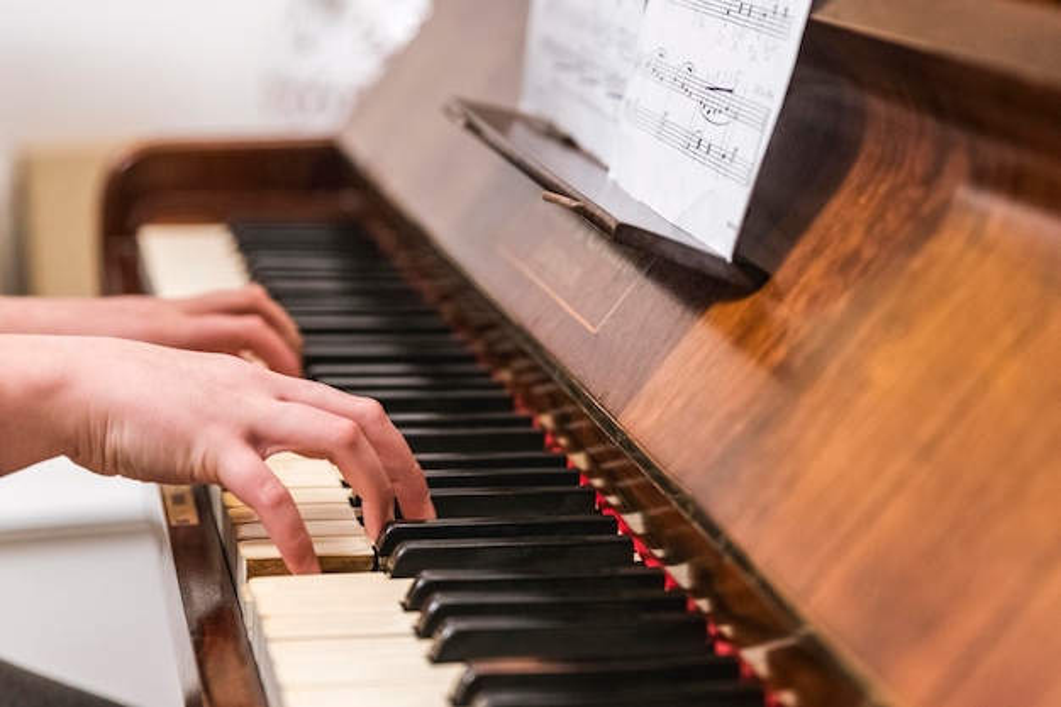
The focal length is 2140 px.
> Which lies at a shorter distance from the camera: the white piano key at (322, 546) or pixel (985, 580)?
A: the white piano key at (322, 546)
B: pixel (985, 580)
B: pixel (985, 580)
> does the camera sit more than 40 centimetres from pixel (775, 190)
A: Yes
B: No
A: Yes
> Judging by depth only, is pixel (805, 107) nearer to the viewer than the black piano key at (568, 636)?
A: No
B: Yes
A: No
> Give me the direct distance from pixel (985, 580) to the white piano key at (322, 546).
A: 25.0 centimetres
B: 52.2 centimetres
A: 25.0 centimetres
